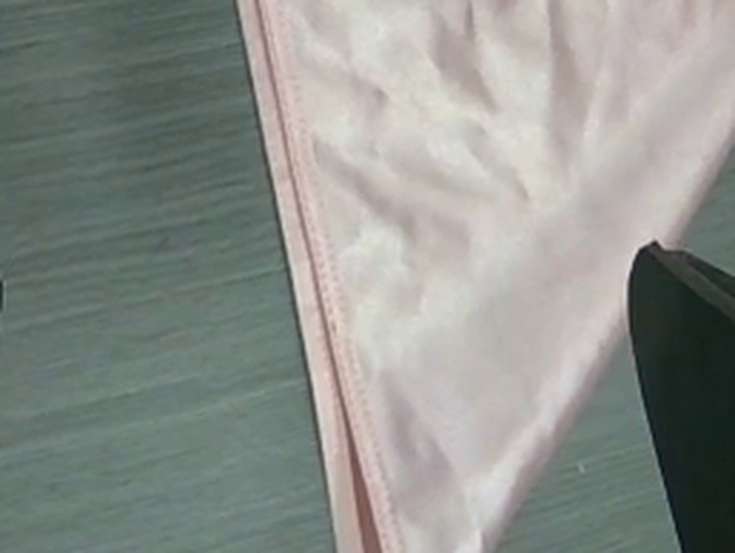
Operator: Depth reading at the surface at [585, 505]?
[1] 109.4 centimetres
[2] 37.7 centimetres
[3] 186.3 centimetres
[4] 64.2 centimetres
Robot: [2]
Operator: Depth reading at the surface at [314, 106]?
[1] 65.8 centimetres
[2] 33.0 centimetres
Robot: [2]
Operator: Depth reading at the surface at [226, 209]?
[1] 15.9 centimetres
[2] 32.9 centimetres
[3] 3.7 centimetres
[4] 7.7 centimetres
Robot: [2]
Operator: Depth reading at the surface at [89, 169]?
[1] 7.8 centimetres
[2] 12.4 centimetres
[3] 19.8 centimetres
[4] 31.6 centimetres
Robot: [4]
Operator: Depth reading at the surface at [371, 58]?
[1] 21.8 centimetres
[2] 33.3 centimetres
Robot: [2]
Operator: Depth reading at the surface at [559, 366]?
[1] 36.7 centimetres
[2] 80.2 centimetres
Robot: [1]
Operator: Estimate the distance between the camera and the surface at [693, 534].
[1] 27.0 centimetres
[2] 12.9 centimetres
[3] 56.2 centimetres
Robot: [2]
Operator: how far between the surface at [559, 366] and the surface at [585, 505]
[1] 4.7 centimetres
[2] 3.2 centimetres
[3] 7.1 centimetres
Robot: [1]
